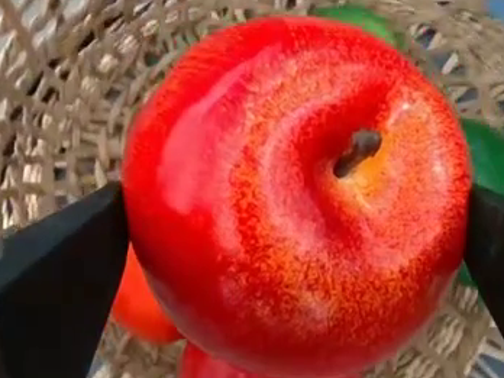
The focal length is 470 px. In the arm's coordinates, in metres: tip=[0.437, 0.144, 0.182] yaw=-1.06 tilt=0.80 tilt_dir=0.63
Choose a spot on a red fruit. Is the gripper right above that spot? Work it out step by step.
Red fruit: at (299, 257)
Where the gripper would land: (293, 211)
Error right in the picture ≈ 0.001 m
Error up in the picture ≈ -0.014 m
Picture right, in the arm's axes = (cos(yaw), sin(yaw)) = (cos(-1.06), sin(-1.06)) = (0.489, -0.872)
Picture up, in the arm's axes = (-sin(yaw), cos(yaw)) = (0.872, 0.489)
Move = error right * picture right + error up * picture up = 0.001 * (0.489, -0.872) + (-0.014) * (0.872, 0.489) = (-0.012, -0.008) m
Goal = tip + move = (0.437, 0.144) + (-0.012, -0.008) = (0.425, 0.136) m
Distance to move = sqrt((-0.012)^2 + (-0.008)^2) = 0.014 m
Lined up (within 0.02 m)? 0.014 < 0.02, so yes
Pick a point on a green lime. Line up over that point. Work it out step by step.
Green lime: at (501, 173)
Where the gripper would land: (293, 211)
Error right in the picture ≈ 0.090 m
Error up in the picture ≈ 0.041 m
Picture right, in the arm's axes = (cos(yaw), sin(yaw)) = (cos(-1.06), sin(-1.06)) = (0.489, -0.872)
Picture up, in the arm's axes = (-sin(yaw), cos(yaw)) = (0.872, 0.489)
Move = error right * picture right + error up * picture up = 0.090 * (0.489, -0.872) + 0.041 * (0.872, 0.489) = (0.080, -0.058) m
Goal = tip + move = (0.437, 0.144) + (0.080, -0.058) = (0.517, 0.086) m
Distance to move = sqrt(0.080^2 + (-0.058)^2) = 0.099 m
Lined up to begin with (within 0.02 m)? 0.099 >= 0.02, so no
